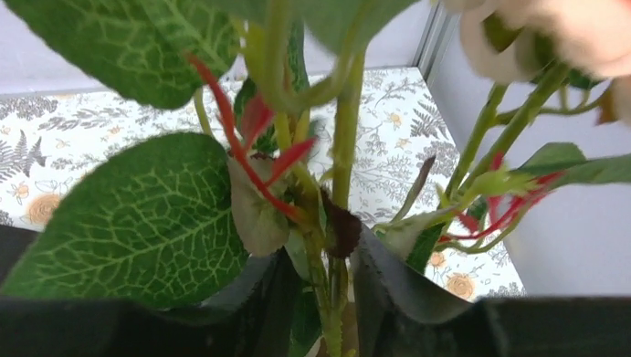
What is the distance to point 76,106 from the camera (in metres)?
0.524

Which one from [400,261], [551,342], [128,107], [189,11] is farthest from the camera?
[128,107]

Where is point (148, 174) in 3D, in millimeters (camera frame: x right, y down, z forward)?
(-38, -1, 91)

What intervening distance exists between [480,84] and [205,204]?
0.503m

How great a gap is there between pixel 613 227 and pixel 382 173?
244mm

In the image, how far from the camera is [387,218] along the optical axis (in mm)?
461

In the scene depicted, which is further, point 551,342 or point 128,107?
point 128,107

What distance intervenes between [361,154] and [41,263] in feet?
1.468

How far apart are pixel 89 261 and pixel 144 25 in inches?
2.01

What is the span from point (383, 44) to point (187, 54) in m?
0.555

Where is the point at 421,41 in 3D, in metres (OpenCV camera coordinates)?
(0.162, -0.209, 0.599)

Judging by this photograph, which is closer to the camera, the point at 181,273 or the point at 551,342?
the point at 551,342

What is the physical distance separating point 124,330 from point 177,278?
0.212 feet

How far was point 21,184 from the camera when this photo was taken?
0.452 metres

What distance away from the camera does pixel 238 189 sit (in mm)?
101

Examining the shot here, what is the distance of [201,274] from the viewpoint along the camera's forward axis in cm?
9.7

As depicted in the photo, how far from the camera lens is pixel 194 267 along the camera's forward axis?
0.315ft

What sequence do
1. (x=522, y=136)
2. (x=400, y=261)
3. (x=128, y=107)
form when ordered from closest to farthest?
1. (x=400, y=261)
2. (x=522, y=136)
3. (x=128, y=107)

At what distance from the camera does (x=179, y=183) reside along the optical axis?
0.094 metres

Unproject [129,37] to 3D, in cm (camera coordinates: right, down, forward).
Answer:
(-3.7, -2.8, 7.9)

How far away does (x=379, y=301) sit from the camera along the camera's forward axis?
0.076 m

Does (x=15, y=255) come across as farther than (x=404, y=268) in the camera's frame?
Yes

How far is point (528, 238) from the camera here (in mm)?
441
